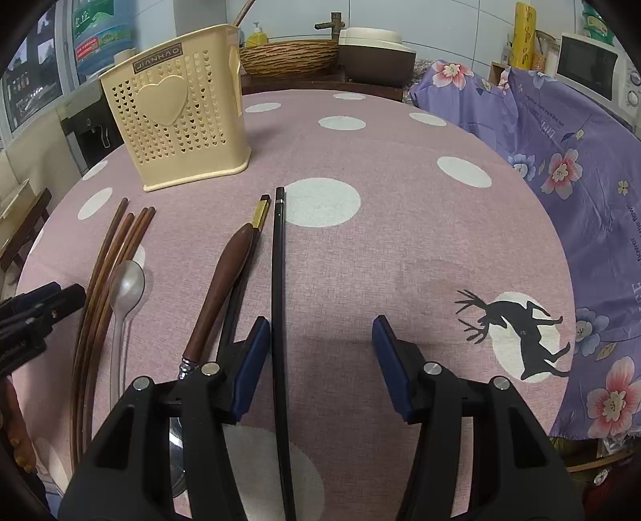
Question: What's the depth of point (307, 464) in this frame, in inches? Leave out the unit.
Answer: 3.2

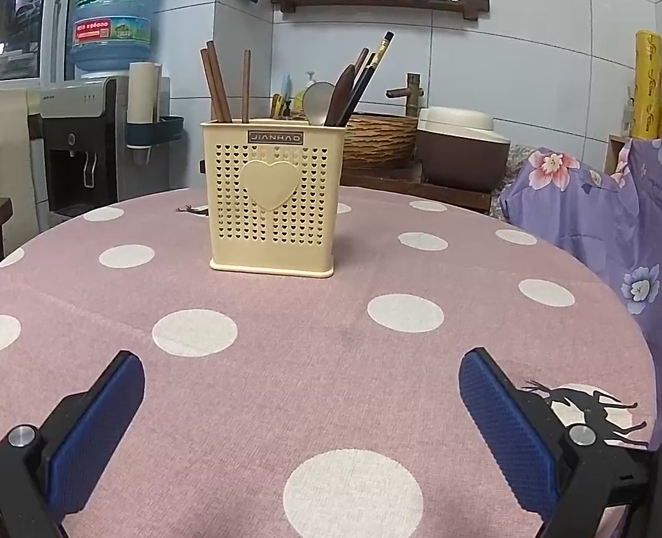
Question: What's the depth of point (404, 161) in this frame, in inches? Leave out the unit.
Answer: 41.9

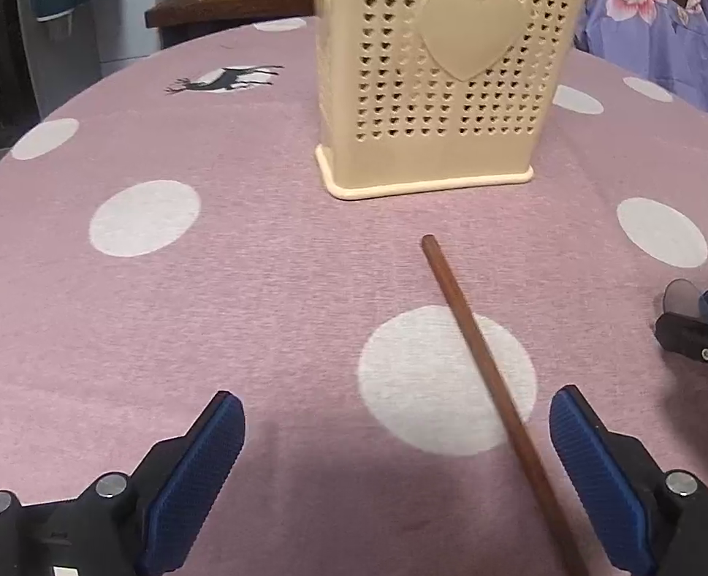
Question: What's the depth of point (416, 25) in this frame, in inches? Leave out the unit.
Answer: 6.9

